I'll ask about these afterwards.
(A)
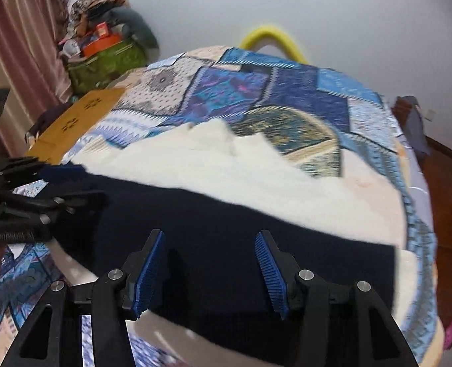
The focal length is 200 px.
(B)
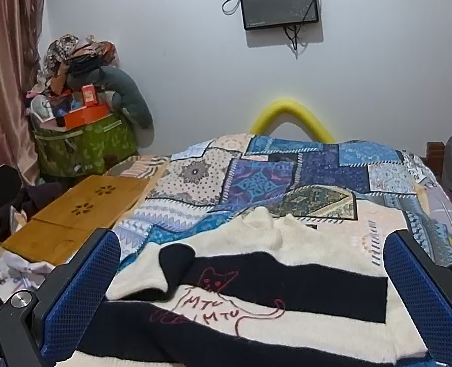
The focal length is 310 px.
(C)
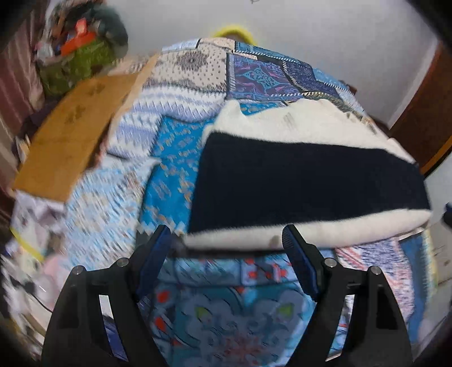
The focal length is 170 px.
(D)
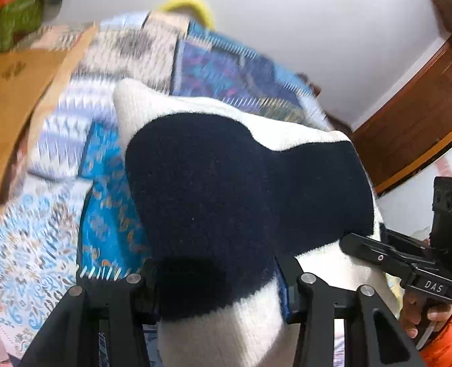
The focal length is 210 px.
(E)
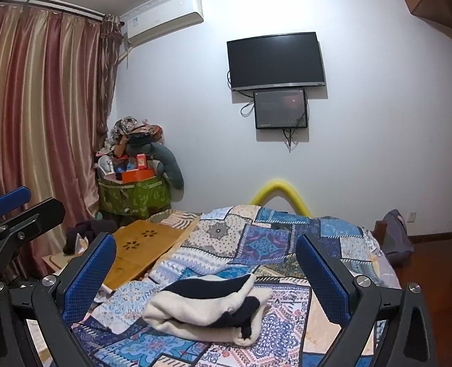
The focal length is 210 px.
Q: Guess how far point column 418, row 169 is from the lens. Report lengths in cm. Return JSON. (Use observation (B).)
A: {"answer_cm": 81.5}
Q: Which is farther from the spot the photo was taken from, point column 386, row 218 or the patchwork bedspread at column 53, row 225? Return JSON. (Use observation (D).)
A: {"answer": "point column 386, row 218"}
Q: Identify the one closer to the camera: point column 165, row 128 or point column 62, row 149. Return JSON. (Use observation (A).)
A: {"answer": "point column 165, row 128"}
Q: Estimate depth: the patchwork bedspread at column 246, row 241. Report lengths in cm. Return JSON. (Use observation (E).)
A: {"answer_cm": 83.7}
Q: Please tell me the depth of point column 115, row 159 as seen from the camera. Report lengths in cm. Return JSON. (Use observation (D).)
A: {"answer_cm": 28.9}
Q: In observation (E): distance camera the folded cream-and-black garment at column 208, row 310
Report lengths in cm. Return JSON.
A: {"answer_cm": 33.3}
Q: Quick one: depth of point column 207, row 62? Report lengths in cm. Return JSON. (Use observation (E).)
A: {"answer_cm": 164.5}
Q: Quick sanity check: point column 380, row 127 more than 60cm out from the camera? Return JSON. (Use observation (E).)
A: {"answer": true}
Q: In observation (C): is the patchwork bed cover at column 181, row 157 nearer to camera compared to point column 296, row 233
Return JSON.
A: {"answer": false}
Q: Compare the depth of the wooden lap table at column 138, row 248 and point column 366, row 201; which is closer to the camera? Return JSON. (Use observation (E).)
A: {"answer": "wooden lap table at column 138, row 248"}
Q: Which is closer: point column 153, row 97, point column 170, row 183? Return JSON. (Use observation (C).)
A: {"answer": "point column 170, row 183"}
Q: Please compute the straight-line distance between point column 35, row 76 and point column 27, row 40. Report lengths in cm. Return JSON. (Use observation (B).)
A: {"answer_cm": 28.0}
